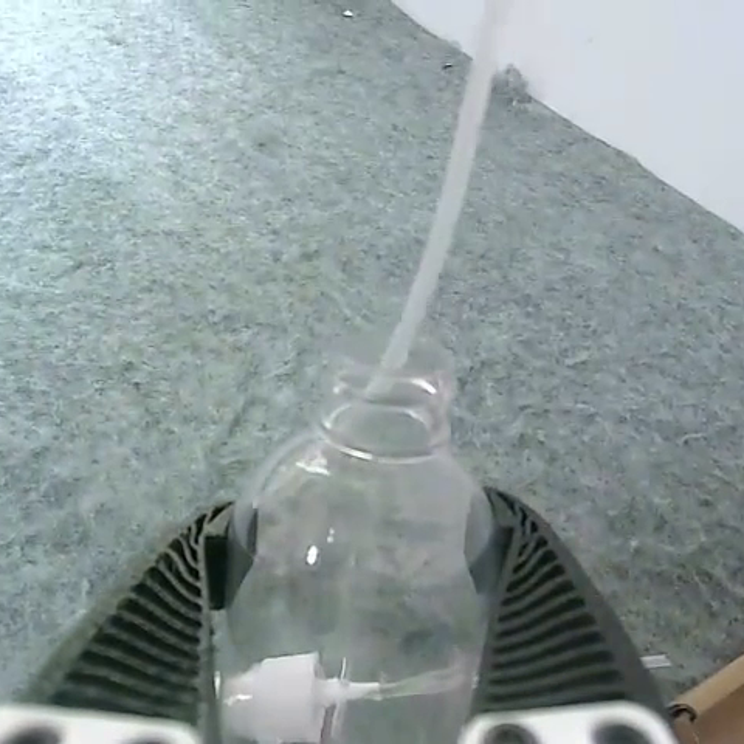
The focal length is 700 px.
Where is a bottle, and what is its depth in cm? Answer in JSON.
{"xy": [323, 634], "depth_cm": 13.1}
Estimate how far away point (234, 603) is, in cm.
11.9
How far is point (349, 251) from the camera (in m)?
0.321
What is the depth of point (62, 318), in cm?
27.7
